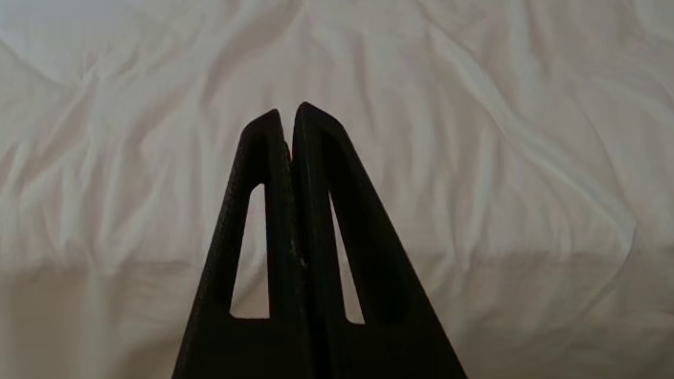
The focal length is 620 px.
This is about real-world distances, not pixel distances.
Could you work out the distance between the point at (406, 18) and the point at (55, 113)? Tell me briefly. Around 30.1 centimetres.
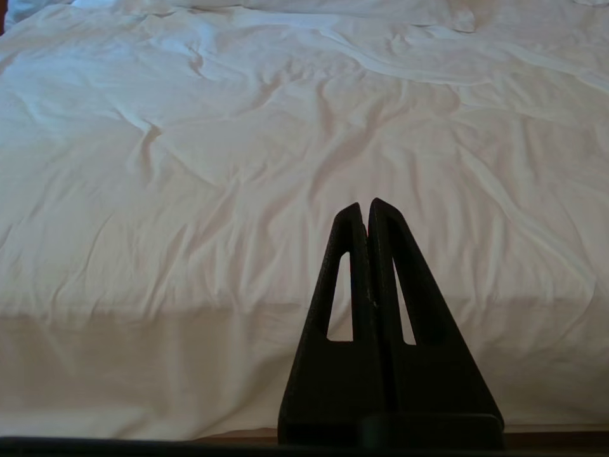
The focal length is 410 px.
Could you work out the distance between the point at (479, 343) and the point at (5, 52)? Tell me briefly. Around 101.5 centimetres.
